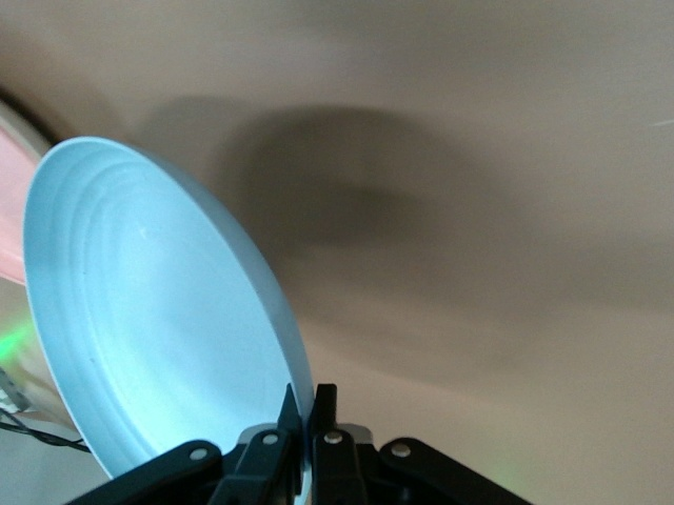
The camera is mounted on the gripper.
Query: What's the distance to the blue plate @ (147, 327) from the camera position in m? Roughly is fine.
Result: roughly 0.23 m
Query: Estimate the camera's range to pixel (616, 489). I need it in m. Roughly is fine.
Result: roughly 0.30 m
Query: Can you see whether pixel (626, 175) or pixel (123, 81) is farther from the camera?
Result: pixel (123, 81)
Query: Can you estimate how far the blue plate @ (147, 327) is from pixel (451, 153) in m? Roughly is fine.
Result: roughly 0.19 m
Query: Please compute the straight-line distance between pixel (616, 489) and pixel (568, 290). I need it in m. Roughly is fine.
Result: roughly 0.20 m
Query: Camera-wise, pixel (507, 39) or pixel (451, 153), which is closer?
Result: pixel (507, 39)
